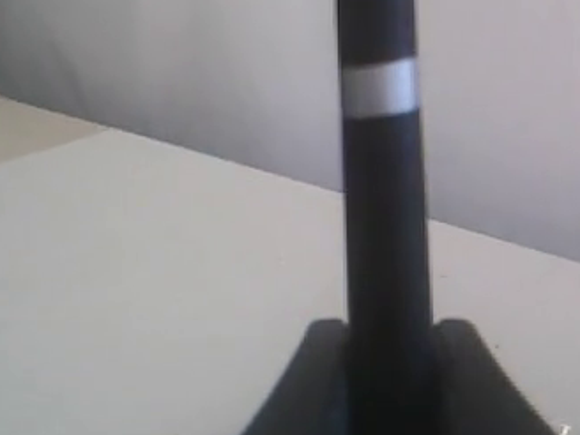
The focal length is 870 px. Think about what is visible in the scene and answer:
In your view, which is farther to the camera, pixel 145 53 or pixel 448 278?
pixel 145 53

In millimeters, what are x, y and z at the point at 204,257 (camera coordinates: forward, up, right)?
(798, -35, -76)

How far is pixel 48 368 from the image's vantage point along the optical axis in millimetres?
651

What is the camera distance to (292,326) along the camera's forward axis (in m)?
0.66

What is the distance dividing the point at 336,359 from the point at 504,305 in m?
0.57

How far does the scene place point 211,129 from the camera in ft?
3.59

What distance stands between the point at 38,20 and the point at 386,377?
1.37m

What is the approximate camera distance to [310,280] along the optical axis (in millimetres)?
727

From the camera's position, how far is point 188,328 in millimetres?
680

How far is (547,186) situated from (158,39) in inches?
22.74

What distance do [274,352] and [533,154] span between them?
28.5 centimetres

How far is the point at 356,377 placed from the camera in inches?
4.12

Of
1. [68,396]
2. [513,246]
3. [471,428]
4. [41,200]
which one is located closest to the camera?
[471,428]

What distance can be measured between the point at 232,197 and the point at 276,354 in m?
0.34

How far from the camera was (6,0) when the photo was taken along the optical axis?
4.708ft

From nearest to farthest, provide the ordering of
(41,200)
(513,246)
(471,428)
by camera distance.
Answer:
(471,428) < (513,246) < (41,200)

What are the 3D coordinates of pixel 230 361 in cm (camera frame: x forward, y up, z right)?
(62.5, -10.0, -4.1)

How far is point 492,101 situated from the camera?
747mm

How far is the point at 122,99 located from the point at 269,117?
0.33 metres

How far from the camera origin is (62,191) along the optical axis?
3.312 ft

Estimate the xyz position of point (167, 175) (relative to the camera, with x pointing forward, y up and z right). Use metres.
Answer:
(1.020, 0.049, -0.141)

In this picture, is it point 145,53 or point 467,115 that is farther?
point 145,53

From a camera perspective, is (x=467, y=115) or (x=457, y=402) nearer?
(x=457, y=402)
